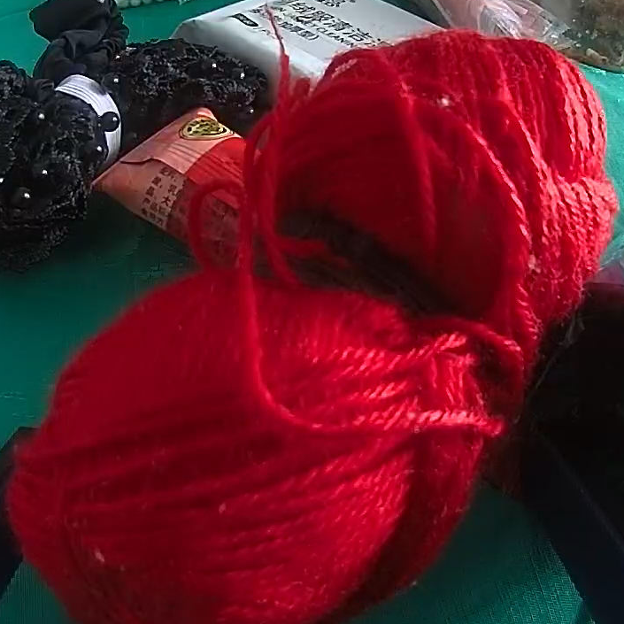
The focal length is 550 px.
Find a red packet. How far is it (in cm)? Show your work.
Position in the image: (160, 177)
Edges: (160, 228), (226, 127)
Apparent size = sqrt((226 - 160)**2 + (228 - 127)**2) = 121 px
Physical size ~ 3.0 cm
Depth = focal length * physical size / apparent size = 550 * 3.0 / 121 = 13.6 cm
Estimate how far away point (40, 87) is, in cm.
12.9
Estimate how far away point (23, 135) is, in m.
0.12
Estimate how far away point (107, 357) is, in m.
0.06
